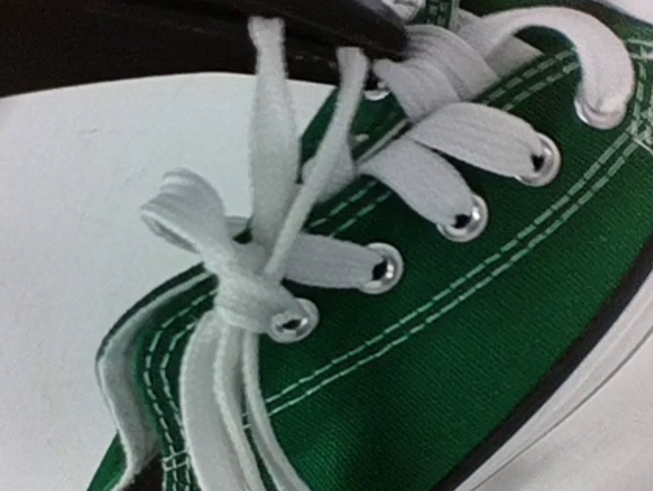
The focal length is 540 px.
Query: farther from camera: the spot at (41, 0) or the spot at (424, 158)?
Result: the spot at (424, 158)
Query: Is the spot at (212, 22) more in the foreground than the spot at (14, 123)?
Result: yes
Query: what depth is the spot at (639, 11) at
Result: 0.084 m
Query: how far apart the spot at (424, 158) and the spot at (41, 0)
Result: 0.065 m
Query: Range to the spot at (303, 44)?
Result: 0.092 m
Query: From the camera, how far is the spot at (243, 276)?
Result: 0.078 m
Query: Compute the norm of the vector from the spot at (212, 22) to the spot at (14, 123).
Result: 0.329 m
